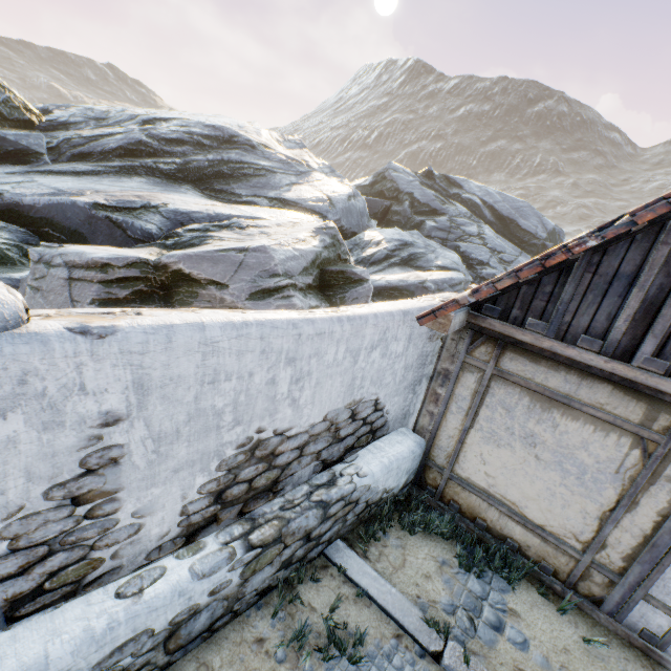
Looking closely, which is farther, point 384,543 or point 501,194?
point 501,194

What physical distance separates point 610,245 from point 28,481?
16.3ft

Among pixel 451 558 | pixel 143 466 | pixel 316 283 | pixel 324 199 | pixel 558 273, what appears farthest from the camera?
pixel 324 199

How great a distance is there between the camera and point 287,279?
21.1 feet

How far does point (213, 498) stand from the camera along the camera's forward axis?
321cm

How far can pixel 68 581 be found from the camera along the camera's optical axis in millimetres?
2523

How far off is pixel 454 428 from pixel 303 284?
3942mm

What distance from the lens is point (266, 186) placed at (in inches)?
587

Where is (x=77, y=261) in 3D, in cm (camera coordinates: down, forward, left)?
(-136, 618, 476)

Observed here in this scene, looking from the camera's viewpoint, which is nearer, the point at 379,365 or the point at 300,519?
the point at 300,519

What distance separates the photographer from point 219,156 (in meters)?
14.5

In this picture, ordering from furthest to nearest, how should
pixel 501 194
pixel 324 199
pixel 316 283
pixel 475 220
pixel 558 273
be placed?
pixel 501 194 > pixel 475 220 > pixel 324 199 > pixel 316 283 > pixel 558 273

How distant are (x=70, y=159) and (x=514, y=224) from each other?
899 inches

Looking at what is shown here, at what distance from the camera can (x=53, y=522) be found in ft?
7.45

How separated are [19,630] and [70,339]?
2.07m

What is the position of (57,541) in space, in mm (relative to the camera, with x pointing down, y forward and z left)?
(1437, 2340, 1941)

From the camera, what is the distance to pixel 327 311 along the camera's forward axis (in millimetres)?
3531

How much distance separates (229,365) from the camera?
2.73 meters

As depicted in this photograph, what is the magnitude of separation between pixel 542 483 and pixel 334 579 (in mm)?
2806

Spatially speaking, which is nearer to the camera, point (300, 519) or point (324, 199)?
point (300, 519)

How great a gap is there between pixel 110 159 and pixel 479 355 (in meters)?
14.9

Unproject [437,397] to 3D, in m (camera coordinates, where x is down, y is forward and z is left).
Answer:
(0.91, 4.88, -1.49)

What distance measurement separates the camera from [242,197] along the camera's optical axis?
13.8 m
